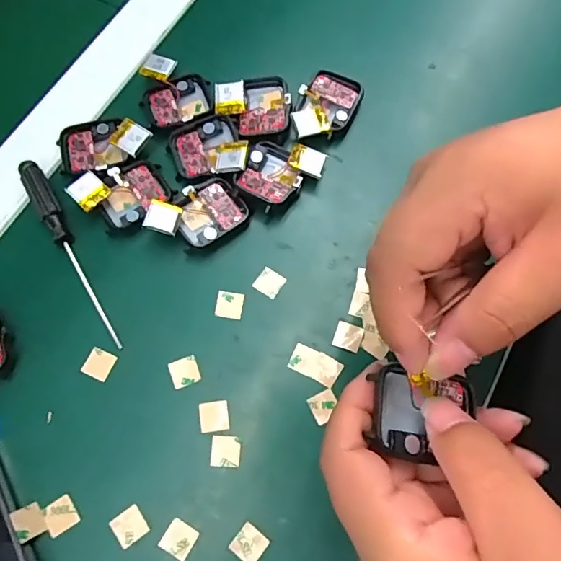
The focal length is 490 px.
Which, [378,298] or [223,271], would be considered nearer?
[378,298]

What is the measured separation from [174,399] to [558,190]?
209mm

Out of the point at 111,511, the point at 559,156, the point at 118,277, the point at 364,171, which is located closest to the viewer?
the point at 559,156

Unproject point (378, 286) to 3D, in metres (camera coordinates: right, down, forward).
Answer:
(0.035, 0.002, 0.177)

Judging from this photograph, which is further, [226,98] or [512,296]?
[226,98]

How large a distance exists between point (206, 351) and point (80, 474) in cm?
9.0

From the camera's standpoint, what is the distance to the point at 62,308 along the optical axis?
28.9 centimetres

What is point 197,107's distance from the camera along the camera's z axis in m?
0.330

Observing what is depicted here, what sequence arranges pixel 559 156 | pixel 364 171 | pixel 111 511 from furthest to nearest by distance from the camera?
pixel 364 171
pixel 111 511
pixel 559 156

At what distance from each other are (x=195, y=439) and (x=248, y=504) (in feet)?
0.142

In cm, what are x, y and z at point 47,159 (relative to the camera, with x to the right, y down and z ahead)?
(-14.9, -7.7, 31.4)

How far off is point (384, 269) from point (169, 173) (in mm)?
187

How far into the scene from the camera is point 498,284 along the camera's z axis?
0.584ft

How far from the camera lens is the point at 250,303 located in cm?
29.0

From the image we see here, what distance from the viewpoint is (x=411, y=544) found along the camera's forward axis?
0.524ft

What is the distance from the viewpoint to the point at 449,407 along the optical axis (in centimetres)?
19.3

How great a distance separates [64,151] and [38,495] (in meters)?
0.203

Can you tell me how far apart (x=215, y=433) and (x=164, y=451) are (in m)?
0.028

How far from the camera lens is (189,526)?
0.251 m

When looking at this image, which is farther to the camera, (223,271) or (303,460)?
(223,271)

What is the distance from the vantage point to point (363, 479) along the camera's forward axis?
177 mm

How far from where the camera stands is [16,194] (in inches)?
12.12

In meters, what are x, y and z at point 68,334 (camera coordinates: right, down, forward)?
(-0.123, 0.031, 0.283)
